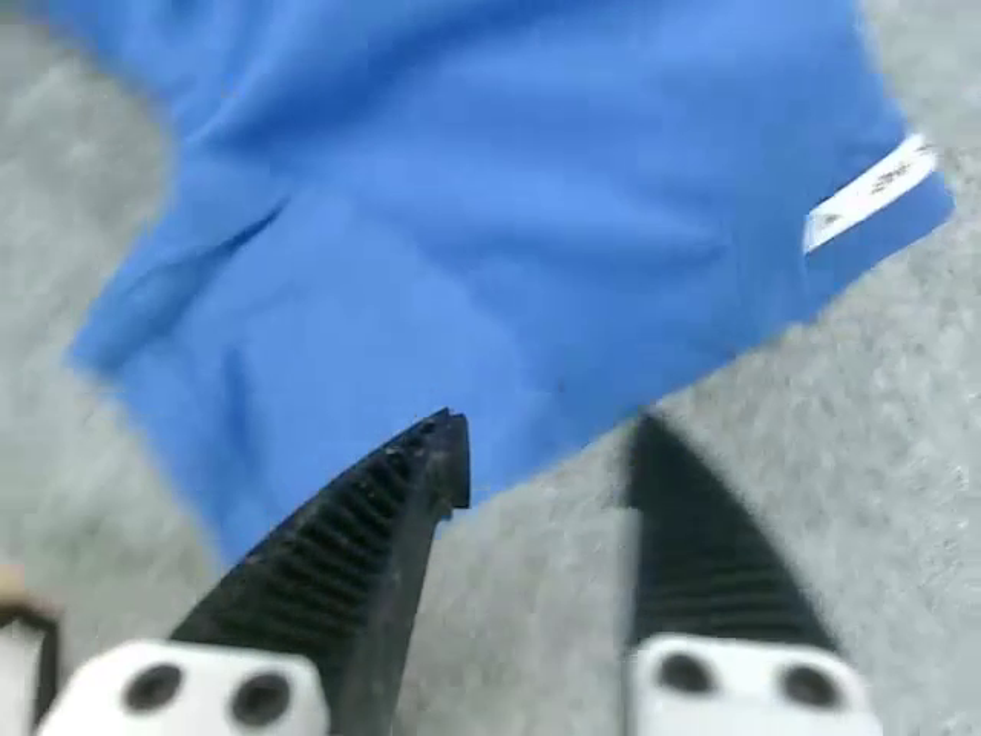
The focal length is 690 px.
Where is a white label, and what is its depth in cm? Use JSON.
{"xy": [874, 190], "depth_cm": 22.0}
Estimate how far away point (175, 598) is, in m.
0.21
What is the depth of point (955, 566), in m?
0.29
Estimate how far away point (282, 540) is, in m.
0.10
